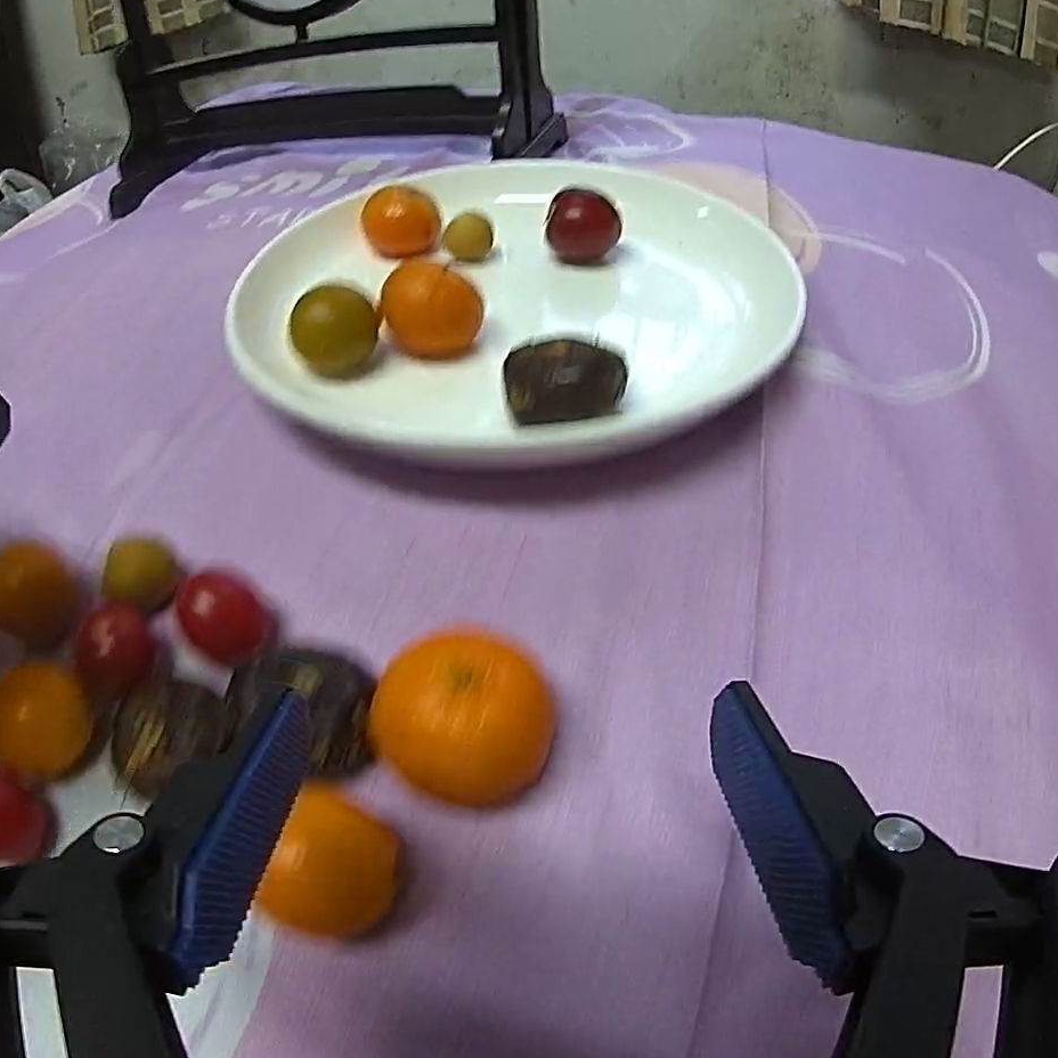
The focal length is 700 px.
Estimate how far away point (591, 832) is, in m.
0.164
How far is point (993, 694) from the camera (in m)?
0.170
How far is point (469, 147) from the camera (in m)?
0.469
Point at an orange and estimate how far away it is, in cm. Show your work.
Location: (461, 715)
Opposite edges: (378, 682), (550, 747)
Size in pixels = sqrt((550 - 378)^2 + (747 - 682)^2) = 184 px
Physical size ≈ 4.4 cm
Distance from the camera = focal length * physical size / size in pixels = 700 * 4.4 / 184 = 16.7 cm
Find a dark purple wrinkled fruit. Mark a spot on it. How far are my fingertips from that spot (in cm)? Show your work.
Where the fingertips would meet: pixel (518, 707), depth ≈ 12.9 cm
Dark purple wrinkled fruit: pixel (555, 381), depth ≈ 24.0 cm
Forward = object depth - fingertip depth = 24.0 - 12.9 = 11.1 cm
Right of the fingertips ≈ 1.4 cm
Down from the fingertips ≈ -8.2 cm
Distance = sqrt(forward^2 + right^2 + down^2) = sqrt(11.1^2 + 1.4^2 + (-8.2)^2) = 13.9 cm
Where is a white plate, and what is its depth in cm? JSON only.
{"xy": [701, 293], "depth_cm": 31.5}
